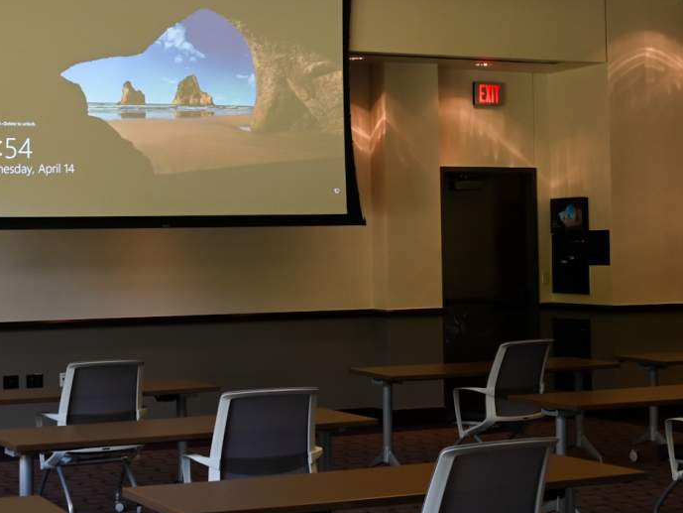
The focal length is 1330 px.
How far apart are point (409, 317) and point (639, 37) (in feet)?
9.99

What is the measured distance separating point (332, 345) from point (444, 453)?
746 centimetres

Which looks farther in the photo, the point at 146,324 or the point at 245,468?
the point at 146,324

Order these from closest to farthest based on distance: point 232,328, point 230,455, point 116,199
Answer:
point 230,455 → point 116,199 → point 232,328

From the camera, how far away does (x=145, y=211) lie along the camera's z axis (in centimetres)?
918

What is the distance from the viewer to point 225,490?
448 centimetres

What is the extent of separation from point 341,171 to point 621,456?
288cm

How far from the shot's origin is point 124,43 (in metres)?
9.09

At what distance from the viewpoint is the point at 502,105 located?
39.1ft

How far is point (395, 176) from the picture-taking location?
36.8 ft

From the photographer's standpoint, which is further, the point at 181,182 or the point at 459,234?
the point at 459,234

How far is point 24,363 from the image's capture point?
10.0 meters

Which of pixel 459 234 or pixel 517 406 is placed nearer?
pixel 517 406

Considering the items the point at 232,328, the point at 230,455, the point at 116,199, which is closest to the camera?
the point at 230,455

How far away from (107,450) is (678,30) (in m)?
6.49

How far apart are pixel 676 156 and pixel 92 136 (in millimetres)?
5057

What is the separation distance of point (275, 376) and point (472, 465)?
23.9 ft

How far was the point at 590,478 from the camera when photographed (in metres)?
4.53

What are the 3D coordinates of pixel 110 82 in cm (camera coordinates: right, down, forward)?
(-158, -119, 906)

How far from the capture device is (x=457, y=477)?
3.75m

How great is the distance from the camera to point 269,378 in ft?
35.8

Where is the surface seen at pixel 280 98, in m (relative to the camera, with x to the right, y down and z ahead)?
(-0.45, -1.15, 9.59)

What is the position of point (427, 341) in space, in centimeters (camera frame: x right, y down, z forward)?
(73, 72, 1132)
